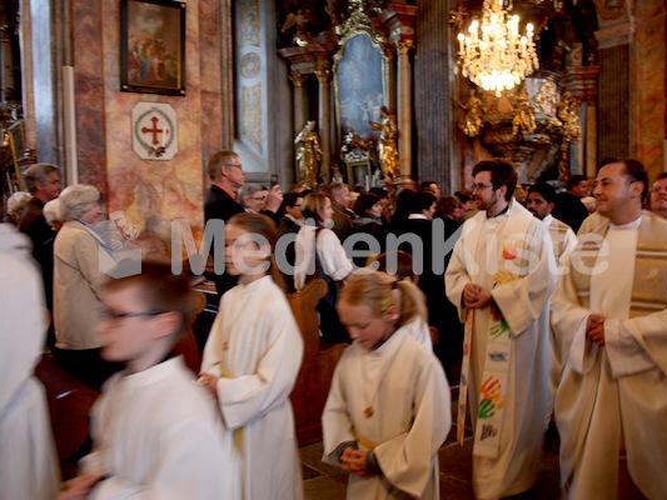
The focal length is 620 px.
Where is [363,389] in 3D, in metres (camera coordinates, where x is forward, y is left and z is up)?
(2.48, -0.12, -0.56)

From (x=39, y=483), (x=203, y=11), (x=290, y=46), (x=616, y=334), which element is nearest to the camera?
(x=39, y=483)

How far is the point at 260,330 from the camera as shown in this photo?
2.57 metres

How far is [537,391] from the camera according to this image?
3.86 m

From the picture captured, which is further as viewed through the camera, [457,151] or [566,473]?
[457,151]

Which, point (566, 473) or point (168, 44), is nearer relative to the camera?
point (566, 473)

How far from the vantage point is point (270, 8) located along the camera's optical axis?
1637cm

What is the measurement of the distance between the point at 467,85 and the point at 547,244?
9.95 metres

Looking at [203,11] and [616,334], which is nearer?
[616,334]

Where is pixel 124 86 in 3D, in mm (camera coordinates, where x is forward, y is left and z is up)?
(6532, 2168, 1695)

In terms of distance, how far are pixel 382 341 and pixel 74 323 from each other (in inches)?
97.8

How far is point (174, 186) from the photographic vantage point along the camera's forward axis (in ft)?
22.6

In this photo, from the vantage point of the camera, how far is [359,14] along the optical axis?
14459mm

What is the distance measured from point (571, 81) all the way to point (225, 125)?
1152 centimetres

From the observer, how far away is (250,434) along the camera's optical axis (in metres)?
2.59

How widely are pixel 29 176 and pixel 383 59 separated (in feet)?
33.0

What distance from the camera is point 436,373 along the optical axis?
243cm

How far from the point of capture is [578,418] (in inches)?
130

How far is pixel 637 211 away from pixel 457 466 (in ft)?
6.98

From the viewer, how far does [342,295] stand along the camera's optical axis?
8.21ft

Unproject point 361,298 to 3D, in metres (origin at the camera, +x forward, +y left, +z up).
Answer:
(2.39, -0.11, -0.18)

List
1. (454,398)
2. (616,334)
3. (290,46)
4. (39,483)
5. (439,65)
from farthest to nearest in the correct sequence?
(290,46)
(439,65)
(454,398)
(616,334)
(39,483)

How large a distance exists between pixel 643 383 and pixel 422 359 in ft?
4.66
